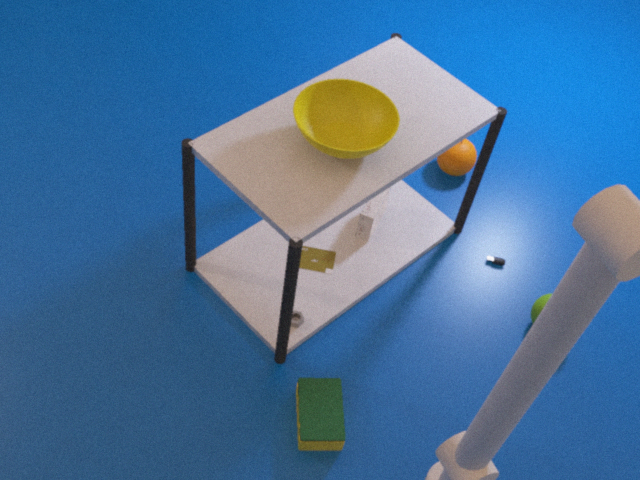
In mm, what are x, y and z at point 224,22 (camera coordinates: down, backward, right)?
(-532, -1955, -233)

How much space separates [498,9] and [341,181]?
113.7 centimetres

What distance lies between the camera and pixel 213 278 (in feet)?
4.739

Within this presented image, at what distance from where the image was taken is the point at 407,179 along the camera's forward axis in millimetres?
1679

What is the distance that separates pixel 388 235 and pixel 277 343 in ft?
1.179

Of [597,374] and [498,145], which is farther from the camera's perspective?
[498,145]

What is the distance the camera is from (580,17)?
2139 millimetres

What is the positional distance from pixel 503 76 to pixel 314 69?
0.462 meters

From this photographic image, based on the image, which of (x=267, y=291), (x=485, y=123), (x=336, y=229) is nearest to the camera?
(x=485, y=123)

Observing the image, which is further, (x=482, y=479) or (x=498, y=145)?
(x=498, y=145)

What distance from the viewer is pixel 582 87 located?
1.946 m

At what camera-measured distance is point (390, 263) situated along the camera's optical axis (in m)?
1.512

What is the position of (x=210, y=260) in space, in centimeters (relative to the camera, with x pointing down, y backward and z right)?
(3.8, -147.0, -20.1)

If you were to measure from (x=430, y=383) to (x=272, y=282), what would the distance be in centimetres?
33.4

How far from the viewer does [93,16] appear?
1913 millimetres

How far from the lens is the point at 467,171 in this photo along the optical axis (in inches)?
65.72

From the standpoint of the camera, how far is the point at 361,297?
146.0cm
